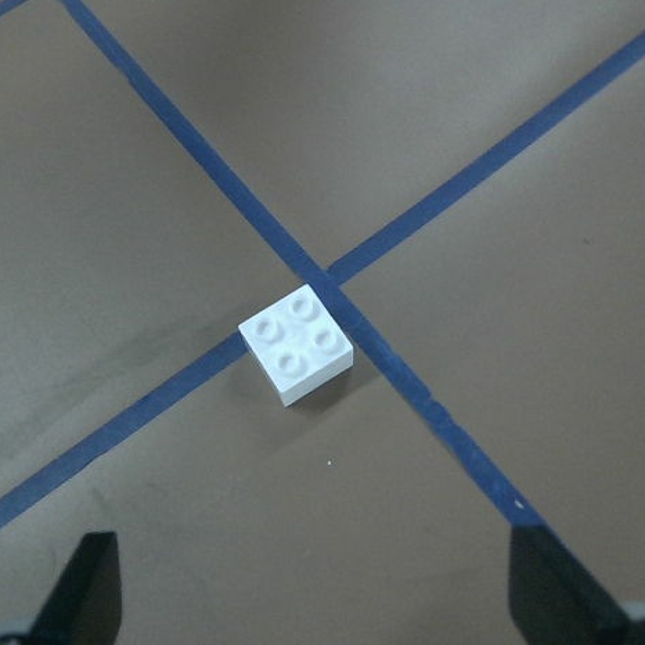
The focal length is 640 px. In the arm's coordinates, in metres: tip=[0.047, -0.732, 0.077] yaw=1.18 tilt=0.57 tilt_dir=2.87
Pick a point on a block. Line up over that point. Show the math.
Block: pixel (295, 339)
Where the gripper would land: (317, 571)
Offset right in the image ≈ -0.003 m
Offset up in the image ≈ 0.078 m
Image right, in the arm's axes = (cos(yaw), sin(yaw)) = (cos(1.18), sin(1.18)) = (0.381, 0.925)
Image up, in the arm's axes = (-sin(yaw), cos(yaw)) = (-0.925, 0.381)
Move = offset right × image right + offset up × image up = -0.003 × (0.381, 0.925) + 0.078 × (-0.925, 0.381) = (-0.073, 0.027) m
New position = tip + move = (0.047, -0.732) + (-0.073, 0.027) = (-0.026, -0.705) m
Distance to move = √((-0.073)² + 0.027²) = 0.078 m
Already lined up (within 0.02 m)? 0.078 ≥ 0.02, so no
